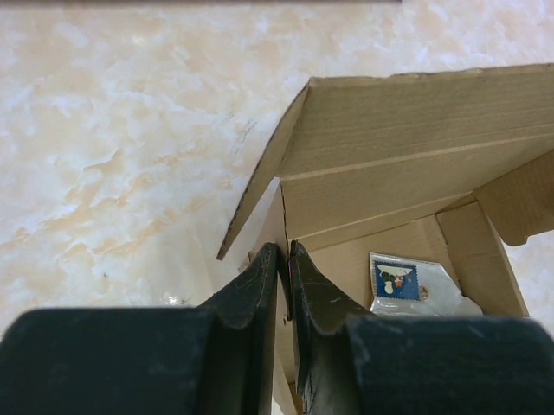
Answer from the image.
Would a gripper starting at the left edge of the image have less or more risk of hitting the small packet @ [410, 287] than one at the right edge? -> less
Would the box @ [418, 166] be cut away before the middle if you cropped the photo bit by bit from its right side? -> yes
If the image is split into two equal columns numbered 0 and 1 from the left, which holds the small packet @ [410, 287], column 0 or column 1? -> column 1
